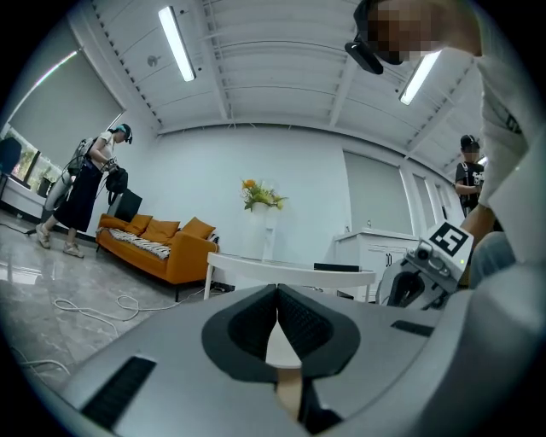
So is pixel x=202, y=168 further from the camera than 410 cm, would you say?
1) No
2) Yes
1
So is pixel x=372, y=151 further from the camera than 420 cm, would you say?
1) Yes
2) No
2
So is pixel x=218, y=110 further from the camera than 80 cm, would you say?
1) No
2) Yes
2
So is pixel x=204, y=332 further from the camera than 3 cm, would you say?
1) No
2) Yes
2
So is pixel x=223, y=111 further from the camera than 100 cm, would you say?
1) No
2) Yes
2
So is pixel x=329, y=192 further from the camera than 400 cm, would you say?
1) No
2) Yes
1
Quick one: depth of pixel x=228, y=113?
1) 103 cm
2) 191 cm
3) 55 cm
2
